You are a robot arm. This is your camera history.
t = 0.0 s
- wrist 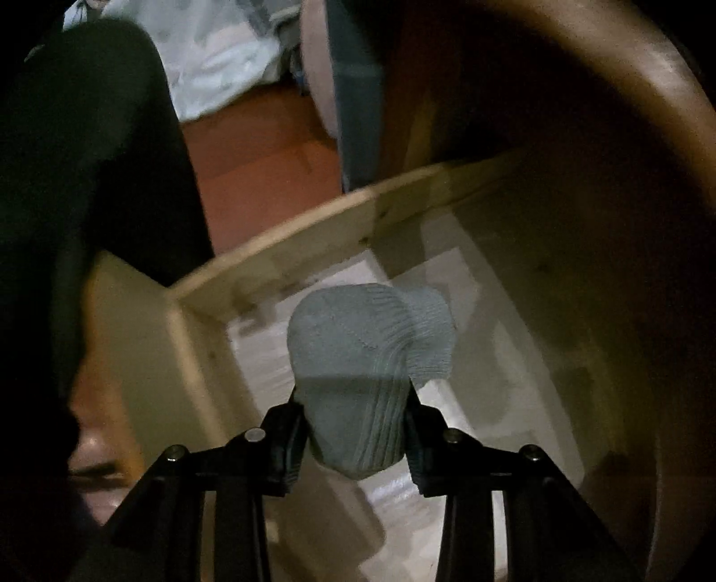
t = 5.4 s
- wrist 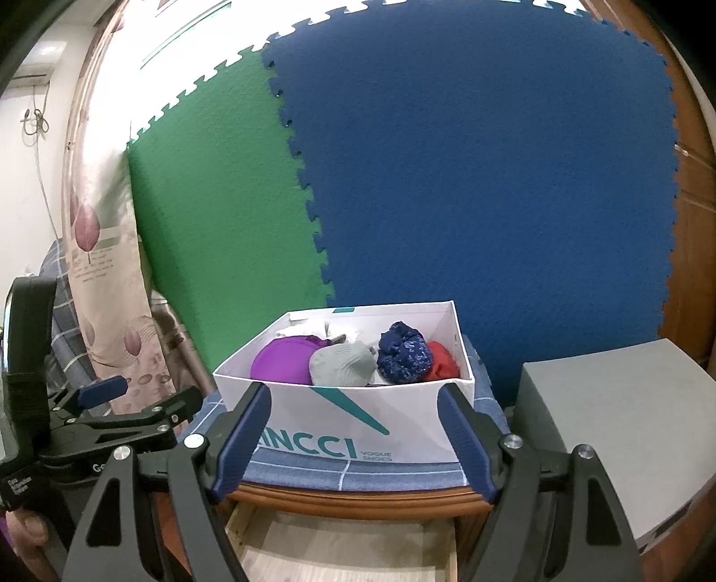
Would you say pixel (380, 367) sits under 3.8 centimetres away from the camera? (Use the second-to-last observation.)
no

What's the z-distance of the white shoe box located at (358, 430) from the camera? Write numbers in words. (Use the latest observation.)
twenty-six centimetres

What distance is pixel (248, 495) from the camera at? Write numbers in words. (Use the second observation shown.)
twenty-five centimetres

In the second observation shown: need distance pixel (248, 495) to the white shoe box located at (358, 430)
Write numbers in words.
sixteen centimetres

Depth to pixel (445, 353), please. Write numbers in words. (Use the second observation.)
thirty-six centimetres

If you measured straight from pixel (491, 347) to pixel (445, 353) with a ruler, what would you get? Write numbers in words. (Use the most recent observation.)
twenty-nine centimetres

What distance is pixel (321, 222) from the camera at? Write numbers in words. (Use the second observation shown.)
fifty-seven centimetres

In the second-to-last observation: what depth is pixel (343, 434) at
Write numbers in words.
nine centimetres

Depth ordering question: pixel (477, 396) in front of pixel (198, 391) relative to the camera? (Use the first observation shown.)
no

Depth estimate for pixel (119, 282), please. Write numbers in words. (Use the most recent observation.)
fifty-seven centimetres

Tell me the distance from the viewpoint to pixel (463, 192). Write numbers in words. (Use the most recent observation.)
forty-seven centimetres

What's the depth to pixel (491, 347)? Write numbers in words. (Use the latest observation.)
fifty-seven centimetres

